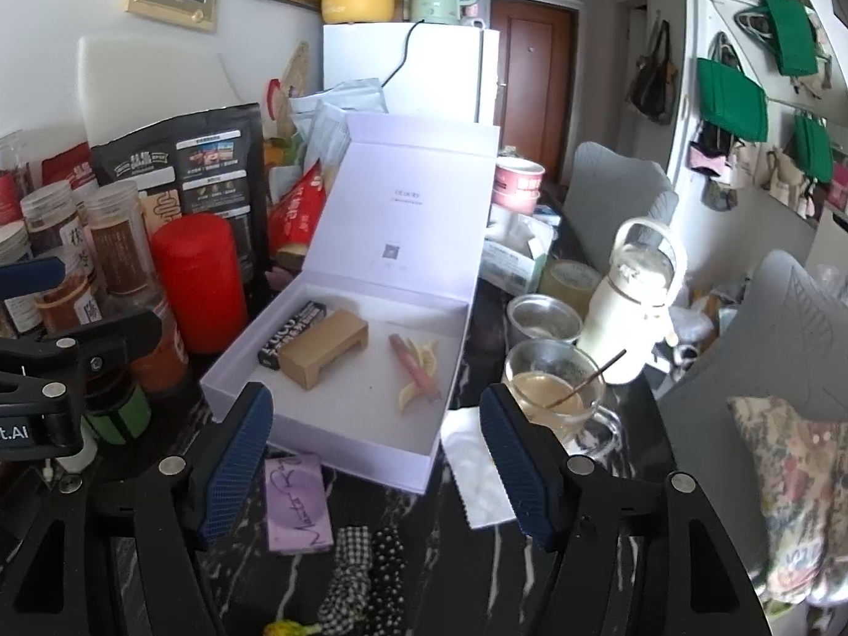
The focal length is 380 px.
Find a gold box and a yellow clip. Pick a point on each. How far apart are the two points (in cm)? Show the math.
Gold box: at (322, 350), depth ≈ 39.5 cm
Yellow clip: at (416, 390), depth ≈ 38.0 cm
Gap in the image plane ≈ 10.6 cm
Depth gap = 39.5 - 38.0 = 1.5 cm
Total distance = √(gap in the image plane² + depth gap²) = √(10.6² + 1.5²) = 10.7 cm
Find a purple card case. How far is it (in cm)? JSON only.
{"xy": [297, 501], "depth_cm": 27.2}
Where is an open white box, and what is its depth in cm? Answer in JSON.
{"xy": [237, 366], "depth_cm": 38.1}
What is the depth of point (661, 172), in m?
0.592
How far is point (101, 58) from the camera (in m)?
0.361
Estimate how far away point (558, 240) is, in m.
0.751
